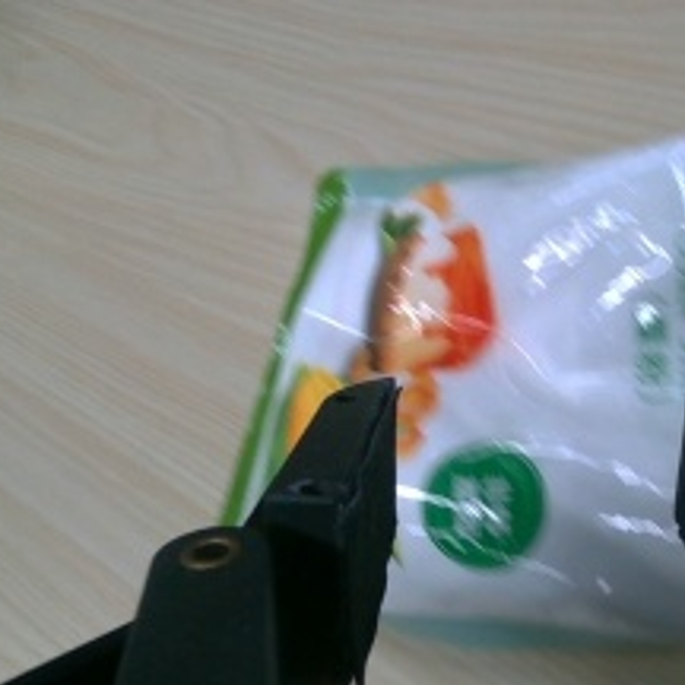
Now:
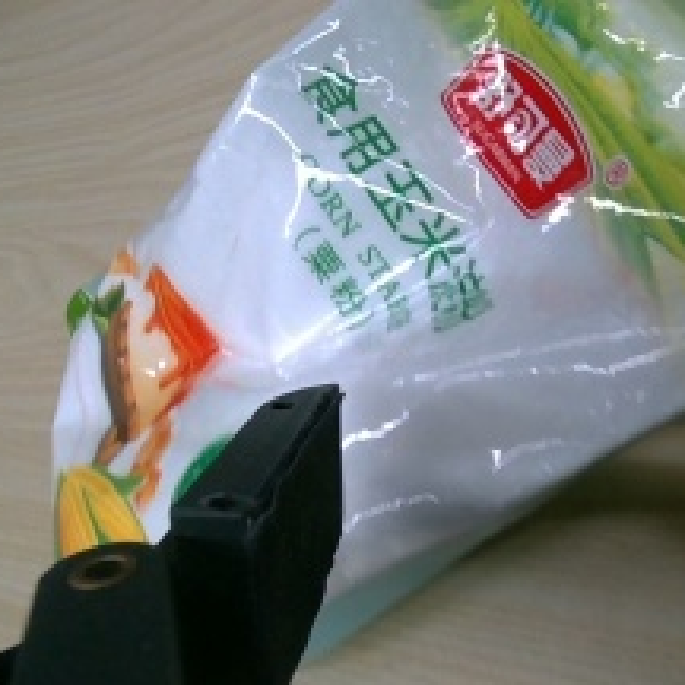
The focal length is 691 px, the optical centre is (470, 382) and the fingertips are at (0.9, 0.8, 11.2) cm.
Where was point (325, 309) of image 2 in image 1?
[625, 363]
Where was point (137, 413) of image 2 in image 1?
[391, 347]
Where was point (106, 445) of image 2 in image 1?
[357, 364]
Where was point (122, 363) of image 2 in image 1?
[390, 287]
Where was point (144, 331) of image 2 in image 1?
[425, 272]
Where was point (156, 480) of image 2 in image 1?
[419, 442]
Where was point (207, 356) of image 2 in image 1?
[486, 336]
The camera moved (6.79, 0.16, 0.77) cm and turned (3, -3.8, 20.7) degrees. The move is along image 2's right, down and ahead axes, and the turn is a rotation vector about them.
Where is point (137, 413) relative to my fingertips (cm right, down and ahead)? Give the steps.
In image 1: (391, 347)
Lens distortion: small
Corrected for the turn = (391, 347) rotated by (-3, 3.8, -20.7) degrees = (435, 404)
Parallax in x = 435 − 137 = 298 px
Pixels from centre = 435 − 470 = -35 px
Depth = (focal length × move right − pixels from centre × move ahead) ÷ parallax = (691 × 6.79 − (-35) × 0.77) ÷ 298 = (4691.89 − (-26.95)) ÷ 298 = 4718.84 ÷ 298 = 15.8 cm
Right of the camera = (x − centre x) × depth ÷ focal length = (137 − 470) × 15.8 ÷ 691 = -7.6 cm
Down from the camera = (y − centre y) × depth ÷ focal length = (413 − 382) × 15.8 ÷ 691 = 0.7 cm
From the fingertips = (right, down, depth) − fingertips = (-7.6, 0.7, 15.8) − (0.9, 0.8, 11.2) = (-8.5, -0.1, 4.6) cm
If I closed now, would that point be between the fingertips? no
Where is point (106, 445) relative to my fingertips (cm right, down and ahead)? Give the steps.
In image 1: (357, 364)
Lens distortion: small
Corrected for the turn = (357, 364) rotated by (-3, 3.8, -20.7) degrees = (410, 432)
Parallax in x = 410 − 106 = 304 px
Pixels from centre = 410 − 470 = -60 px
Depth = (focal length × move right − pixels from centre × move ahead) ÷ parallax = (691 × 6.79 − (-60) × 0.77) ÷ 304 = (4691.89 − (-46.2)) ÷ 304 = 4738.09 ÷ 304 = 15.6 cm
Right of the camera = (x − centre x) × depth ÷ focal length = (106 − 470) × 15.6 ÷ 691 = -8.2 cm
Down from the camera = (y − centre y) × depth ÷ focal length = (445 − 382) × 15.6 ÷ 691 = 1.4 cm
From the fingertips = (right, down, depth) − fingertips = (-8.2, 1.4, 15.6) − (0.9, 0.8, 11.2) = (-9.1, 0.6, 4.4) cm
If I closed now, would that point be between the fingertips? no
